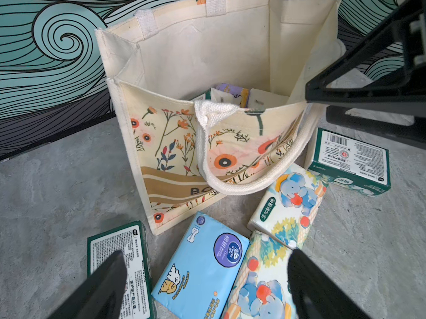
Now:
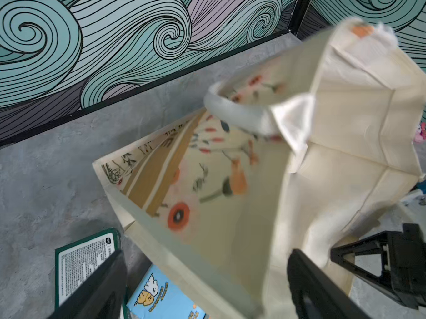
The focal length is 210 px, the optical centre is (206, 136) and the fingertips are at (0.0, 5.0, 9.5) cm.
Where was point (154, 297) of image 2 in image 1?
[177, 286]
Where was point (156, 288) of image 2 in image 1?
[178, 277]
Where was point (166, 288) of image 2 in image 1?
[188, 277]
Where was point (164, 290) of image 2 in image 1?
[186, 279]
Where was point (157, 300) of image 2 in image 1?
[180, 288]
